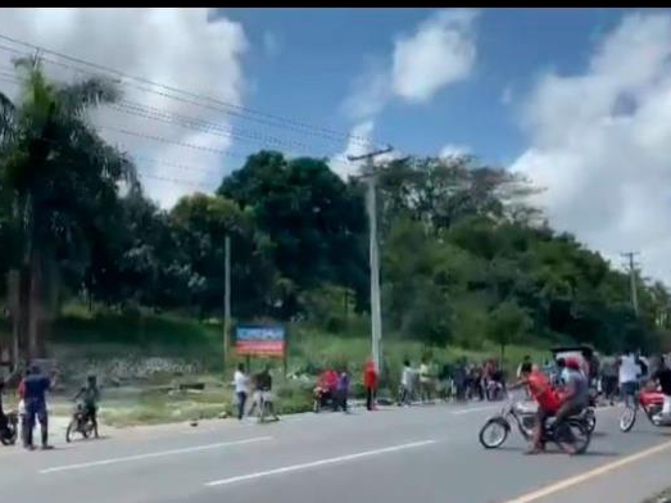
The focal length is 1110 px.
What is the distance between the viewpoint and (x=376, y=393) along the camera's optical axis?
26.7 meters

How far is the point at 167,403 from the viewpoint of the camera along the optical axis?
2389 centimetres

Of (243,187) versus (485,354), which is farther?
(243,187)

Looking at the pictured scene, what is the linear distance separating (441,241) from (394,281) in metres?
2.27

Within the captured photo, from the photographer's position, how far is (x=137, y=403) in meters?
23.4

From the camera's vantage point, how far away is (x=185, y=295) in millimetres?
29361

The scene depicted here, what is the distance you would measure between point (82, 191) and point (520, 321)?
9.72 meters

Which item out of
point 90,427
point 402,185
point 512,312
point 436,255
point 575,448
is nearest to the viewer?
point 575,448

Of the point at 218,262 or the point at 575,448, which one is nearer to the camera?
the point at 575,448

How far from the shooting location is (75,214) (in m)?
23.8

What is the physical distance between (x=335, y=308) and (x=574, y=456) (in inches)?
735

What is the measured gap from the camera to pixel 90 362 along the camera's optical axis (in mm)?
25944

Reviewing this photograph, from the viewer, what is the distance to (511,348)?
2216 cm

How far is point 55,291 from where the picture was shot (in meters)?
23.9

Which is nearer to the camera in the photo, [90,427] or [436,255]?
[90,427]

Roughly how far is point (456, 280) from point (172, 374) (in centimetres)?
760

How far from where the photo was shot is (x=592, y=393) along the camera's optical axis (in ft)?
48.1

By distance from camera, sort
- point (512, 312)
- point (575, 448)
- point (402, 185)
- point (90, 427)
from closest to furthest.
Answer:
point (575, 448) < point (90, 427) < point (512, 312) < point (402, 185)

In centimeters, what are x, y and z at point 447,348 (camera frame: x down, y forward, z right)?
(225, 2592, 258)

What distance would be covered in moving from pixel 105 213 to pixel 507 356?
921 cm

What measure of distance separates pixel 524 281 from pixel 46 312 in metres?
10.4

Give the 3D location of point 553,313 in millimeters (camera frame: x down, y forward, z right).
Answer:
(1104, 19938, 3851)

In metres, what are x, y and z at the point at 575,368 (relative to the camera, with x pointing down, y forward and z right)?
(1.46, 14.03, 2.98)
